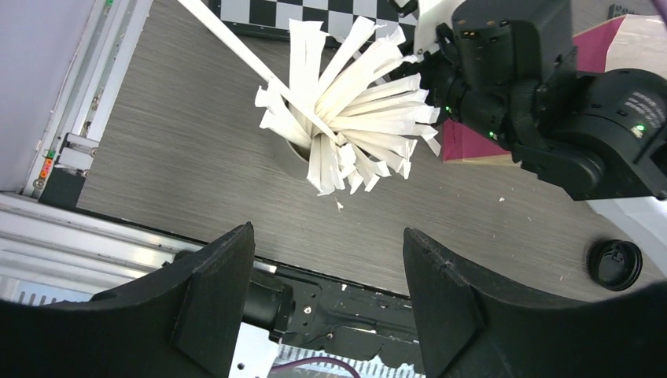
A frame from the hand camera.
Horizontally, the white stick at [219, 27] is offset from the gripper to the left.
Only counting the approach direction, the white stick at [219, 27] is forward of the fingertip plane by 16 cm.
